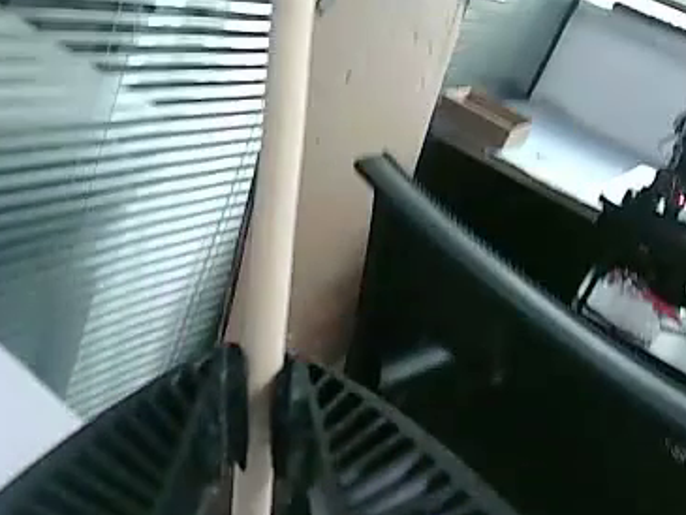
Q: How far does pixel (515, 132) lie from the point of view of this shot?
A: roughly 167.9 centimeters
Q: Do you think pixel (305, 339) or pixel (108, 179) is closer to the camera?
A: pixel (108, 179)
Q: Pixel (450, 23) — depth?
A: roughly 142.1 centimeters
Q: 40 centimeters: is pixel (487, 354) farther than that from the camera?
A: yes
